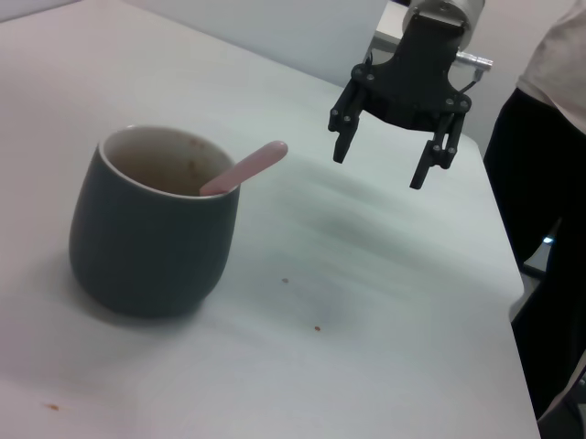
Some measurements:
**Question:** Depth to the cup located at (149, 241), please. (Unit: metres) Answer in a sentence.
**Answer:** Seen from the camera, the cup located at (149, 241) lies at a depth of 0.281 m.

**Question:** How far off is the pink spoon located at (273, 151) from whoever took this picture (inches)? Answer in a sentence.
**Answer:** From the viewpoint of this photo, the pink spoon located at (273, 151) is 10.6 in away.

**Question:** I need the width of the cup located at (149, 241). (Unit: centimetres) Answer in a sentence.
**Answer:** The estimated width of the cup located at (149, 241) is 8.5 cm.

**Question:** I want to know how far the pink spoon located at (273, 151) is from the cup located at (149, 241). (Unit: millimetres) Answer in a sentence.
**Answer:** The direct distance between the pink spoon located at (273, 151) and the cup located at (149, 241) works out to 78 mm.

